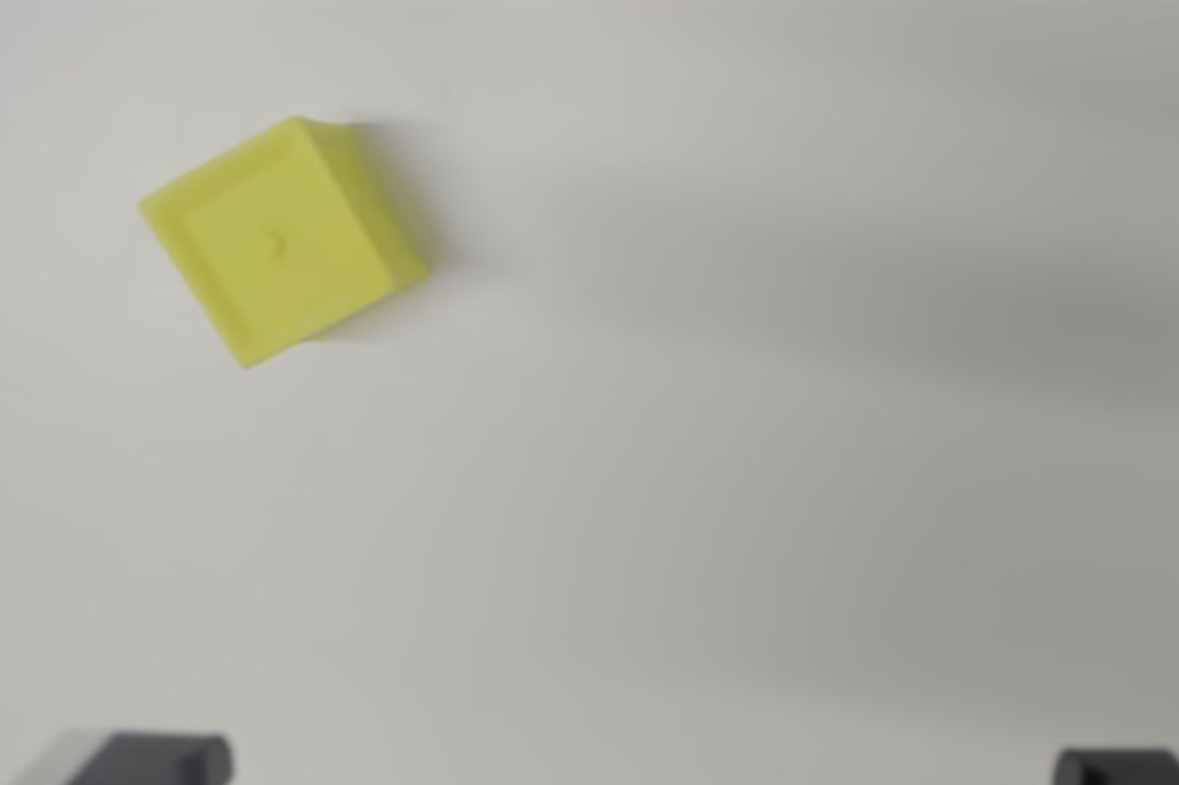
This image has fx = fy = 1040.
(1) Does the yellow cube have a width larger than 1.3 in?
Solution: Yes
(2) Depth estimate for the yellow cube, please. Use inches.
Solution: 12.0 in
